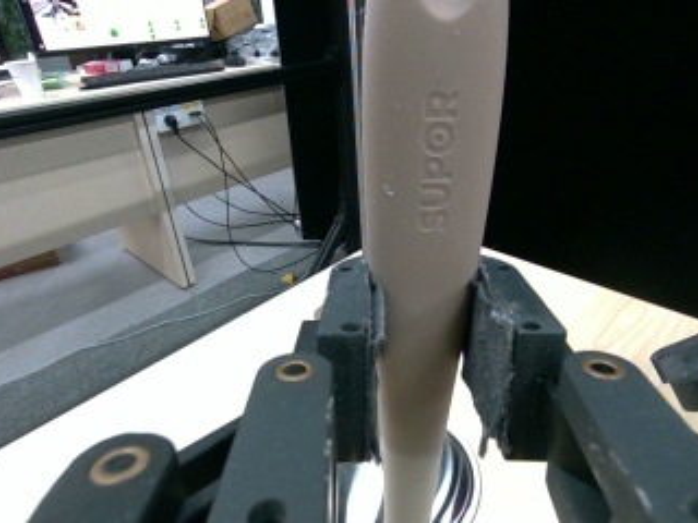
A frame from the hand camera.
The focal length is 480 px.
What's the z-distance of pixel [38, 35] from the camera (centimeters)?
157.1 centimeters

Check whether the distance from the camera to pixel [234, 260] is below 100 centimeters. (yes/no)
No

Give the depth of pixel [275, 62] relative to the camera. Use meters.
1.848 meters

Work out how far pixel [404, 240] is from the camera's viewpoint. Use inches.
3.5 inches

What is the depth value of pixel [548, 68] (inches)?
40.1 inches

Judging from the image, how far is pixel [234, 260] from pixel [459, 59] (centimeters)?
205.1 centimeters

